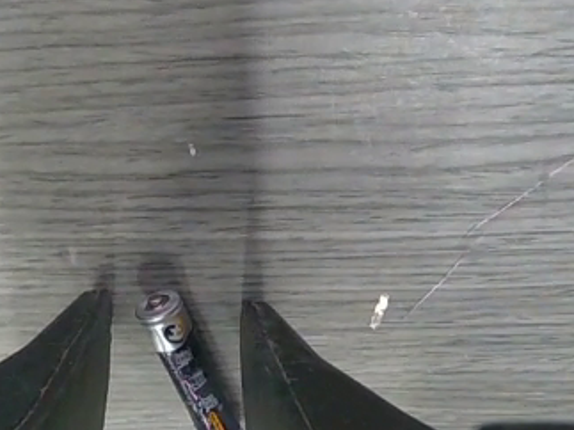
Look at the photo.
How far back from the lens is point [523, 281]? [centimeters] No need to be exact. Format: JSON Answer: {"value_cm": 15}
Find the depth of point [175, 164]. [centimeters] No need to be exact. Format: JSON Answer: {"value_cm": 13}
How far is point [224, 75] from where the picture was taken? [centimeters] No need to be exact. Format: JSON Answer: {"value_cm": 13}
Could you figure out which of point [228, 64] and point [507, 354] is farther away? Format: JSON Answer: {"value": "point [507, 354]"}
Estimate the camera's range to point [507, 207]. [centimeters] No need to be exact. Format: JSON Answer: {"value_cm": 14}
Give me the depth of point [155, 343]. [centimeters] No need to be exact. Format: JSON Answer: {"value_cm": 15}
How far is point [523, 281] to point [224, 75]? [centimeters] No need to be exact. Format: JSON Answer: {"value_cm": 8}
